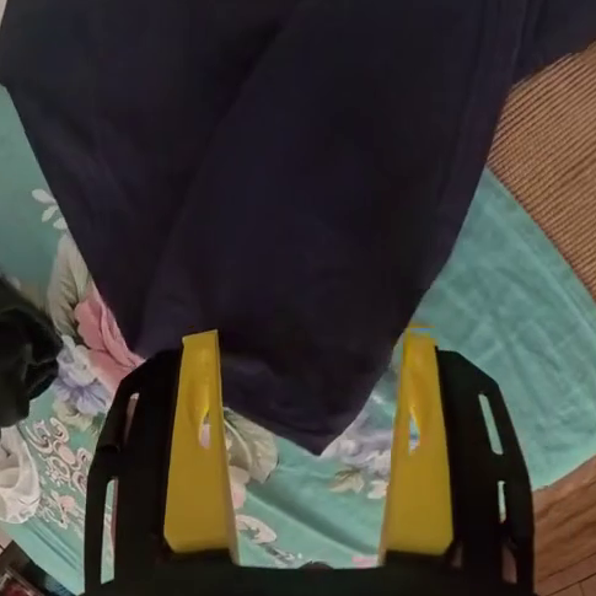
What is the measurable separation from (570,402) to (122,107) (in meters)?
0.40

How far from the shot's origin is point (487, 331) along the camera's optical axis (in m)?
0.20

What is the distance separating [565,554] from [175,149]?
2.26 meters

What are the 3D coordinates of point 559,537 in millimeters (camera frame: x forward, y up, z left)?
(1110, -1142, -1289)

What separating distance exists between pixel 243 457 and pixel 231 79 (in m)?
0.31

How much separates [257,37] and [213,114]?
0.06 metres

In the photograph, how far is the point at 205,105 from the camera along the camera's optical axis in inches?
8.47

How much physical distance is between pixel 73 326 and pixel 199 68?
0.25 metres

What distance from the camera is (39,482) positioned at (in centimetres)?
46.7

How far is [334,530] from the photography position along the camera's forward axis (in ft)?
0.97

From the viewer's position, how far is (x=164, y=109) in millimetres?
222

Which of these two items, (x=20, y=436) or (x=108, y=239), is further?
(x=20, y=436)

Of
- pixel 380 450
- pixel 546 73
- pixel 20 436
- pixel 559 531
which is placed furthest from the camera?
pixel 559 531

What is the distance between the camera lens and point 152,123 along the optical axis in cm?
22.7

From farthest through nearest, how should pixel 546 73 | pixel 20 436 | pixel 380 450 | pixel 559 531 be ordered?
pixel 559 531 > pixel 20 436 > pixel 380 450 > pixel 546 73

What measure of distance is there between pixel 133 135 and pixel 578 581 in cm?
249.9

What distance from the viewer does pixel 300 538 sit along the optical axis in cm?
31.4

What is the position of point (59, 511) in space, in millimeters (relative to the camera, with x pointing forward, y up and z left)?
(492, -395, 472)

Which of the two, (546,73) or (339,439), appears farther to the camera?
(339,439)

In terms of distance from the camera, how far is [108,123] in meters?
0.23

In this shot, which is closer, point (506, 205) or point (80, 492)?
point (506, 205)

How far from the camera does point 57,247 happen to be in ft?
0.93

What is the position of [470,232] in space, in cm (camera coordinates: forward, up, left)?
(19.6, 4.2, -10.5)
